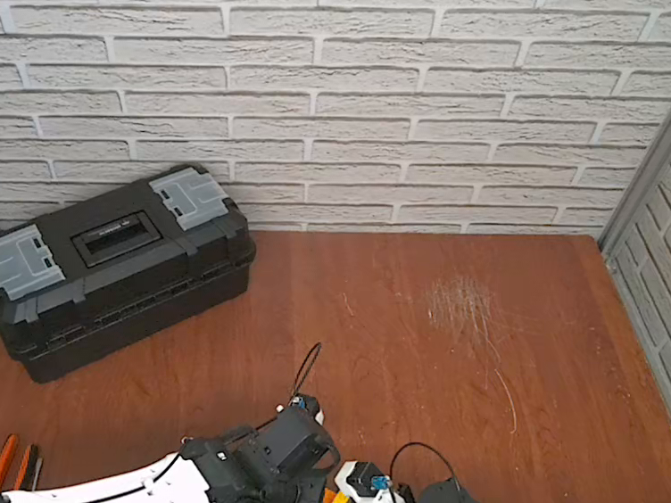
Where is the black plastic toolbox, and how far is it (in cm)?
(74, 300), 92.6 cm
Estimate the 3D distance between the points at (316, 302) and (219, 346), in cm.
19.2
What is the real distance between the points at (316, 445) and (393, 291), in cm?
56.7
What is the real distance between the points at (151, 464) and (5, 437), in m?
0.48
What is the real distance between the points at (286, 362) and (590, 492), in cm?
48.6
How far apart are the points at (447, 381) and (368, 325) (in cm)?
16.2
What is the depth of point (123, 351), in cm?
106.8
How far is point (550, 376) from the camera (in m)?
1.05
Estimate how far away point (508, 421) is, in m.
0.99
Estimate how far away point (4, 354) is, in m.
0.95
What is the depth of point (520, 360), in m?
1.07
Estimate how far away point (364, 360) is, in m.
1.06
